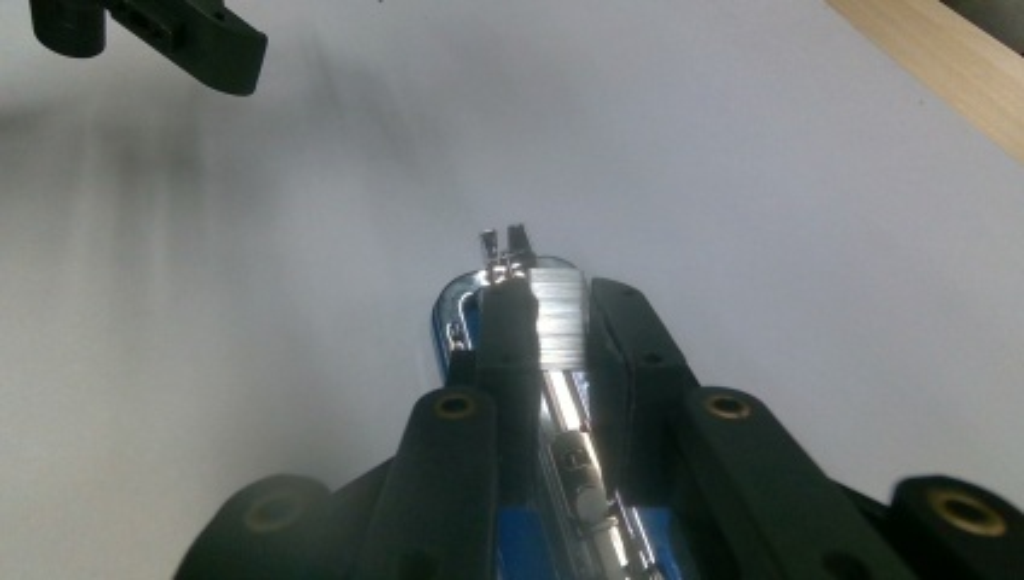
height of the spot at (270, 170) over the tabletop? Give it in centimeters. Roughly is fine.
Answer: Its height is 0 cm.
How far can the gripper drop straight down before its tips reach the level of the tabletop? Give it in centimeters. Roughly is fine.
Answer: I'd estimate 7 cm.
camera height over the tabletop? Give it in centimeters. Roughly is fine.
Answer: It's 17 cm up.
